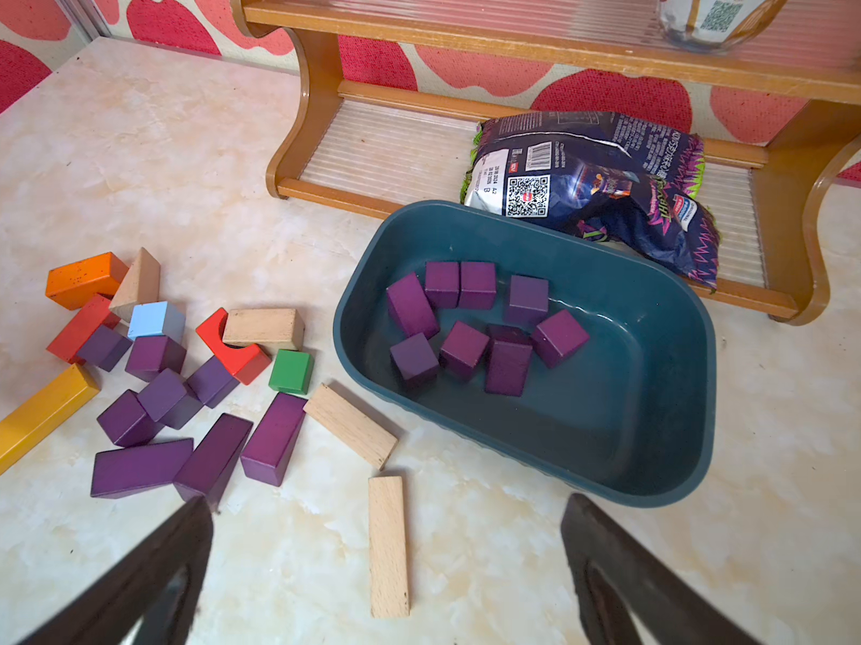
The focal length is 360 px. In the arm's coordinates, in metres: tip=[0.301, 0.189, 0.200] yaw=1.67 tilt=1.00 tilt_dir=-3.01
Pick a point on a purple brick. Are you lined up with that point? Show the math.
Purple brick: pixel (135, 468)
Spot straight below the gripper: (400, 531)
Offset right in the picture ≈ -0.200 m
Offset up in the picture ≈ 0.037 m
Picture right, in the arm's axes = (cos(yaw), sin(yaw)) = (cos(1.67), sin(1.67)) = (-0.099, 0.995)
Picture up, in the arm's axes = (-sin(yaw), cos(yaw)) = (-0.995, -0.099)
Move = offset right * picture right + offset up * picture up = -0.200 * (-0.099, 0.995) + 0.037 * (-0.995, -0.099) = (-0.017, -0.203) m
Goal = tip + move = (0.301, 0.189) + (-0.017, -0.203) = (0.284, -0.014) m
Length of the move = sqrt((-0.017)^2 + (-0.203)^2) = 0.204 m
Lined up (within 0.02 m)? 0.204 >= 0.02, so no
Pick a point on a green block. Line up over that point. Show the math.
Green block: pixel (293, 364)
Spot straight below the gripper: (400, 531)
Offset right in the picture ≈ -0.089 m
Offset up in the picture ≈ 0.114 m
Picture right, in the arm's axes = (cos(yaw), sin(yaw)) = (cos(1.67), sin(1.67)) = (-0.099, 0.995)
Picture up, in the arm's axes = (-sin(yaw), cos(yaw)) = (-0.995, -0.099)
Move = offset right * picture right + offset up * picture up = -0.089 * (-0.099, 0.995) + 0.114 * (-0.995, -0.099) = (-0.105, -0.100) m
Goal = tip + move = (0.301, 0.189) + (-0.105, -0.100) = (0.196, 0.089) m
Length of the move = sqrt((-0.105)^2 + (-0.100)^2) = 0.145 m
Lined up to begin with (within 0.02 m)? 0.145 >= 0.02, so no
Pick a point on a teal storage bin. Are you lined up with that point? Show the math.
Teal storage bin: pixel (608, 422)
Spot straight below the gripper: (400, 531)
Offset right in the picture ≈ 0.161 m
Offset up in the picture ≈ 0.068 m
Picture right, in the arm's axes = (cos(yaw), sin(yaw)) = (cos(1.67), sin(1.67)) = (-0.099, 0.995)
Picture up, in the arm's axes = (-sin(yaw), cos(yaw)) = (-0.995, -0.099)
Move = offset right * picture right + offset up * picture up = 0.161 * (-0.099, 0.995) + 0.068 * (-0.995, -0.099) = (-0.084, 0.153) m
Goal = tip + move = (0.301, 0.189) + (-0.084, 0.153) = (0.217, 0.342) m
Length of the move = sqrt((-0.084)^2 + 0.153^2) = 0.175 m
Lined up (within 0.02 m)? 0.175 >= 0.02, so no
